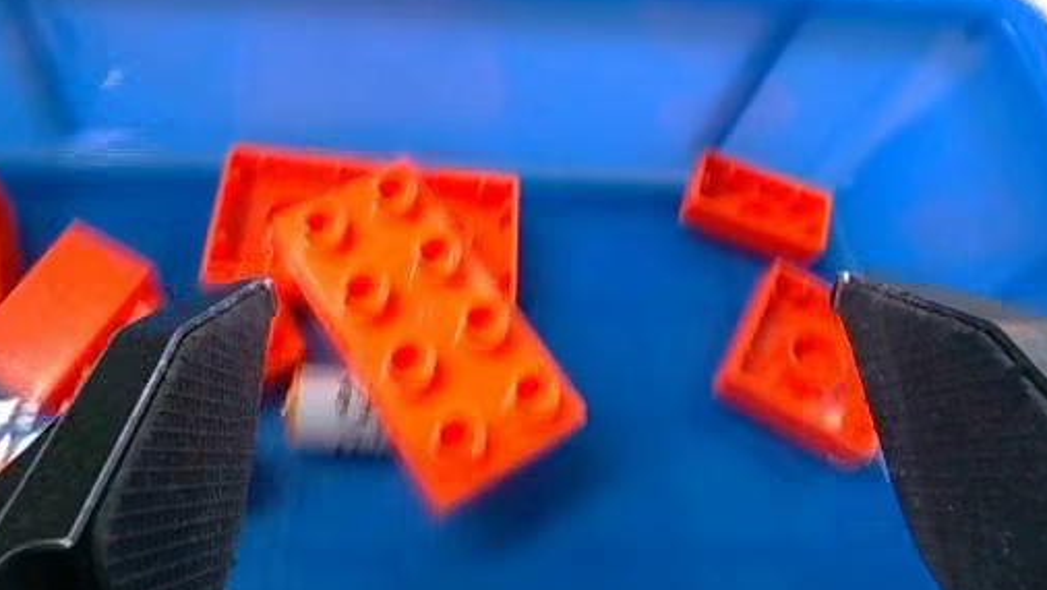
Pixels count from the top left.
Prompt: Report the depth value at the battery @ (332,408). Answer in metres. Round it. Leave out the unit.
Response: 0.15

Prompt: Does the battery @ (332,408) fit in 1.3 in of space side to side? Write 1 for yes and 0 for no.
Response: 1

